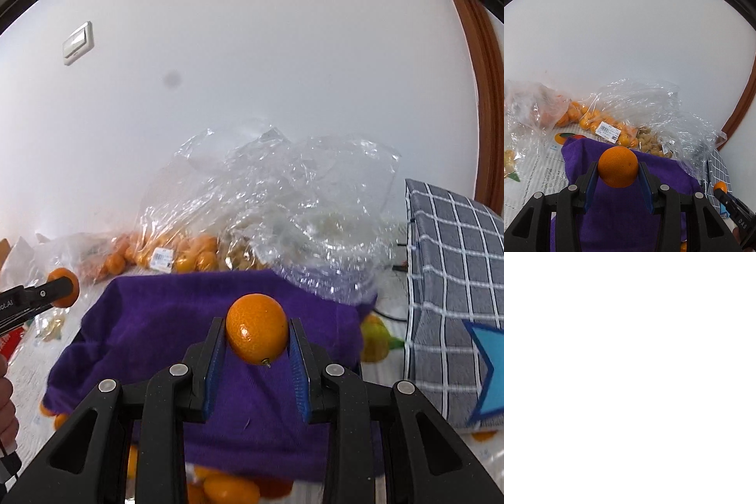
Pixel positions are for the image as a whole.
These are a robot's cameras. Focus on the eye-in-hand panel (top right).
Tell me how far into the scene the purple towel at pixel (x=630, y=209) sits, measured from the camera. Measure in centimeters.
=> approximately 17.7cm
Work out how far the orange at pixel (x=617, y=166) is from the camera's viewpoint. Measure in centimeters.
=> approximately 10.2cm
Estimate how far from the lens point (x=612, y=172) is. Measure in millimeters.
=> approximately 101mm
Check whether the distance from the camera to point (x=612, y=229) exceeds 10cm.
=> yes
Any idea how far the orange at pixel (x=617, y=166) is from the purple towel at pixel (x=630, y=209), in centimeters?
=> approximately 13.7cm
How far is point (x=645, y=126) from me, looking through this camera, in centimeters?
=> approximately 35.7cm
